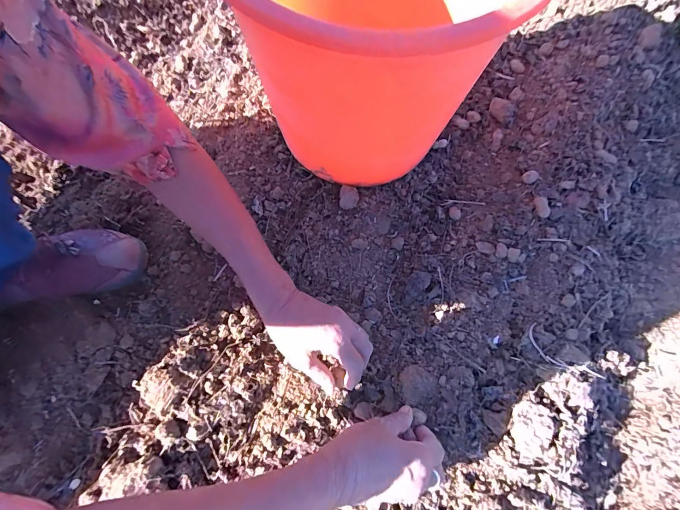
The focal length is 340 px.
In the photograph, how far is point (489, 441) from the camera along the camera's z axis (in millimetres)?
366

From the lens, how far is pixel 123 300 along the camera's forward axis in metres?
0.438

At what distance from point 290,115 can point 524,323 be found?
365mm

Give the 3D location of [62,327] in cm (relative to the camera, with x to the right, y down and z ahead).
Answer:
(-32.7, 8.5, 40.5)

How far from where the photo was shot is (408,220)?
484 millimetres

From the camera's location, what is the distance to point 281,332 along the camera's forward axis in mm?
351

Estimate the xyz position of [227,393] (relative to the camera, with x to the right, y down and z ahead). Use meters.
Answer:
(-0.124, 0.152, 0.378)

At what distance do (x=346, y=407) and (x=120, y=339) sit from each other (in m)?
0.273

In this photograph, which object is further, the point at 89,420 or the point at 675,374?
the point at 675,374

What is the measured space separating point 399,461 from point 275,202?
1.109 feet

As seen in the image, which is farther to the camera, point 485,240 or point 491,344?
point 485,240

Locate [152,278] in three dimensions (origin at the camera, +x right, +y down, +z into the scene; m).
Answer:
(-0.243, 0.030, 0.446)

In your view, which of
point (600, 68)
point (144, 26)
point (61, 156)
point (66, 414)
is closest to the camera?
point (61, 156)

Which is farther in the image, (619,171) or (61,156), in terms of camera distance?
(619,171)

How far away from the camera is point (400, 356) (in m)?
0.409

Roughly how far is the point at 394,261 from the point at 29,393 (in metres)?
0.441

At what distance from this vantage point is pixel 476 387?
0.388m

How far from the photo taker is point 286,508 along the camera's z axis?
0.797 feet

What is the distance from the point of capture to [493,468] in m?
0.356

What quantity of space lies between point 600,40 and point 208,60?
664mm

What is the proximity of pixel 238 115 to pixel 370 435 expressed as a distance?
470 mm

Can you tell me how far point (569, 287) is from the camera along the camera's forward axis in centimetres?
42.3

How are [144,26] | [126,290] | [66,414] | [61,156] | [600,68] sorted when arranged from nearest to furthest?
[61,156] → [66,414] → [126,290] → [600,68] → [144,26]
